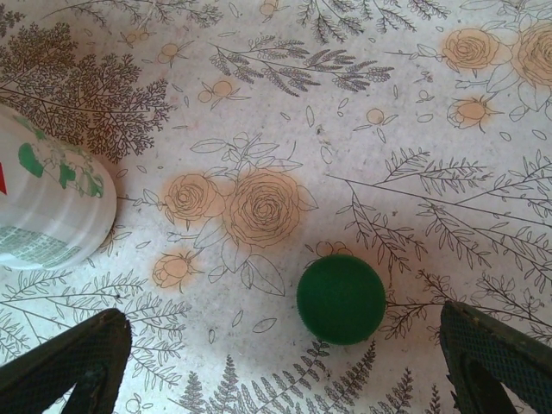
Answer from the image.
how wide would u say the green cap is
About 3.8 centimeters.
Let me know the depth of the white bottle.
About 14.5 centimeters.
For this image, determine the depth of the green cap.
About 14.6 centimeters.
